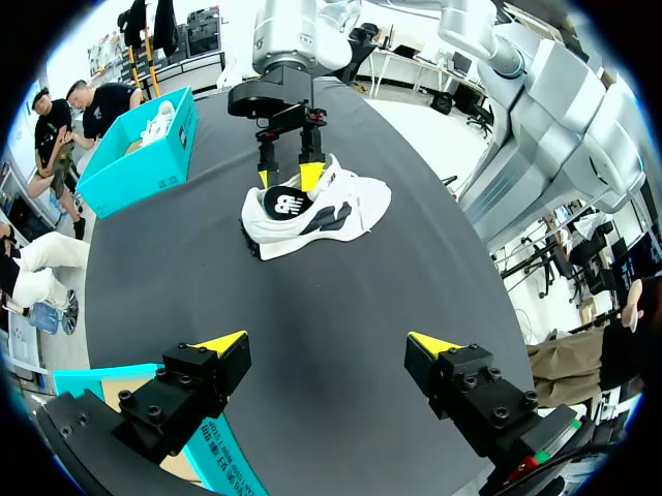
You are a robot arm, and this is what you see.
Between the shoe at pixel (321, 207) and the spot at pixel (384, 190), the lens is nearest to the shoe at pixel (321, 207).
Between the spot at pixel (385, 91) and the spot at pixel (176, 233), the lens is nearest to the spot at pixel (176, 233).
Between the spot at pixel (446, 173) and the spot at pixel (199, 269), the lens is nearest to the spot at pixel (199, 269).
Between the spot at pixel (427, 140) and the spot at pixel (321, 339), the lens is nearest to the spot at pixel (321, 339).
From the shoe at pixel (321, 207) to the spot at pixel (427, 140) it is 2.448 m.
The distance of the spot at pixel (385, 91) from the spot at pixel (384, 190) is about 3.487 m.
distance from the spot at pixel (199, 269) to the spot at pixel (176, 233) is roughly 0.105 m
